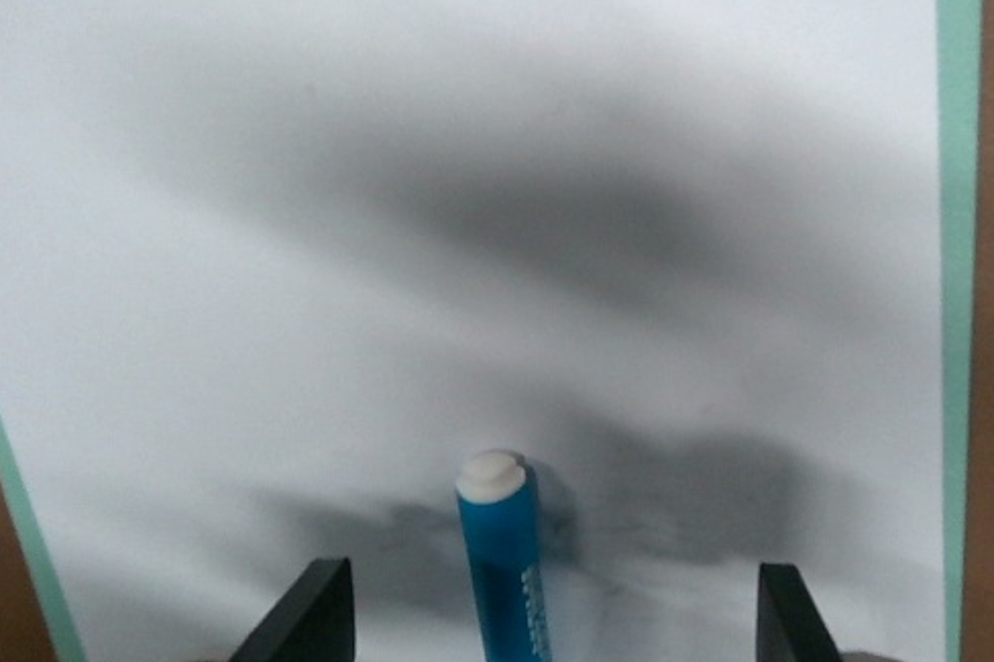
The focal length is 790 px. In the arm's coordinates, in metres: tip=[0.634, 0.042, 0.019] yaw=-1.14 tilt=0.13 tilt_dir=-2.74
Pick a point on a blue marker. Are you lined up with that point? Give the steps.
Blue marker: at (512, 618)
Spot straight below the gripper: (567, 540)
Error right in the picture ~ -0.012 m
Error up in the picture ~ -0.011 m
Picture right, in the arm's axes = (cos(yaw), sin(yaw)) = (cos(-1.14), sin(-1.14)) = (0.418, -0.909)
Picture up, in the arm's axes = (-sin(yaw), cos(yaw)) = (0.909, 0.418)
Move = error right * picture right + error up * picture up = -0.012 * (0.418, -0.909) + (-0.011) * (0.909, 0.418) = (-0.015, 0.006) m
Goal = tip + move = (0.634, 0.042) + (-0.015, 0.006) = (0.619, 0.048) m
Length of the move = sqrt((-0.015)**2 + 0.006**2) = 0.016 m
Lined up (within 0.02 m)? 0.016 < 0.02, so yes
